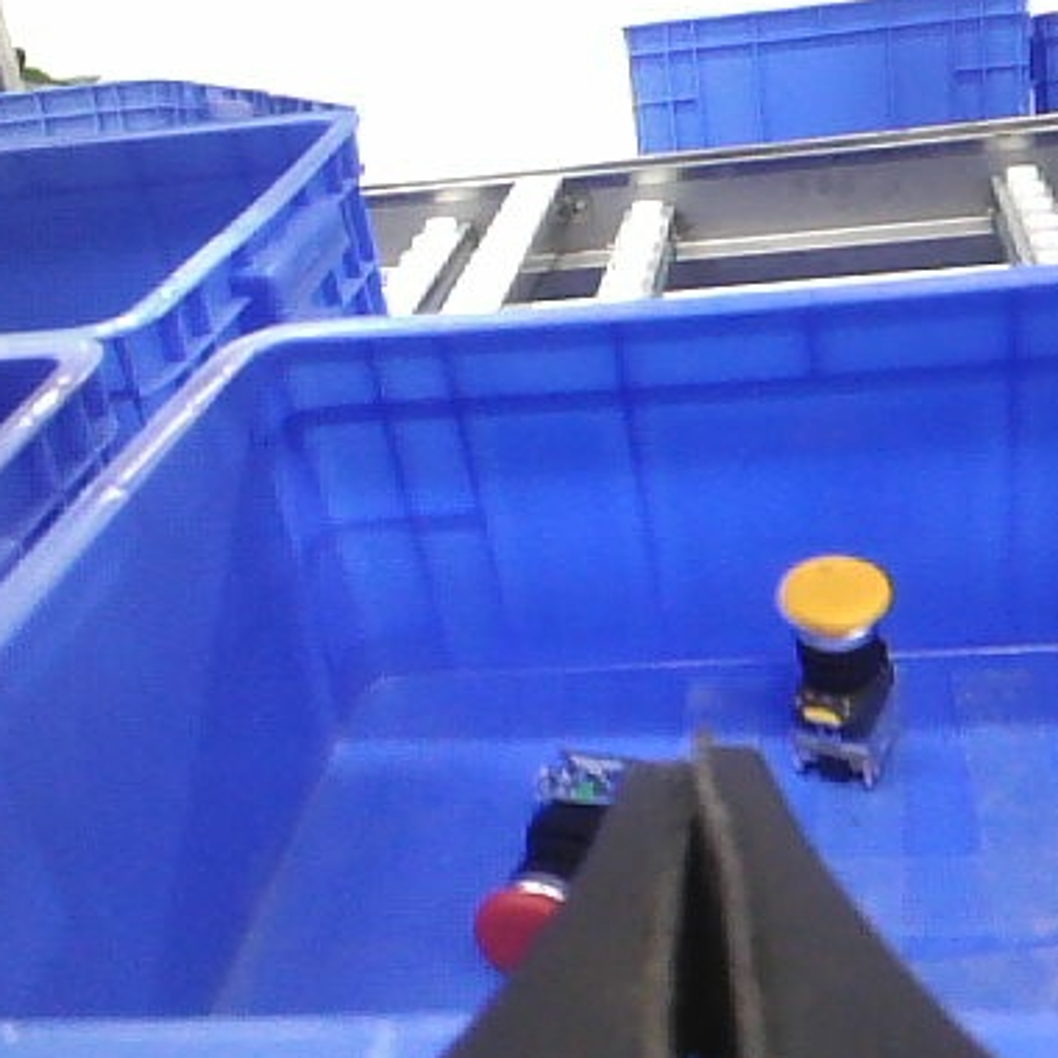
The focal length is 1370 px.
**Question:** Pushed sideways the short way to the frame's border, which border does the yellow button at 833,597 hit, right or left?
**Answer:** Right.

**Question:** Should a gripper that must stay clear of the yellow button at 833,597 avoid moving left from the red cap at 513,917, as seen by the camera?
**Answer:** No.

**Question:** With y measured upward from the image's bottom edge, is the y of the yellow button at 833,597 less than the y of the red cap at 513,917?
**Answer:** No.

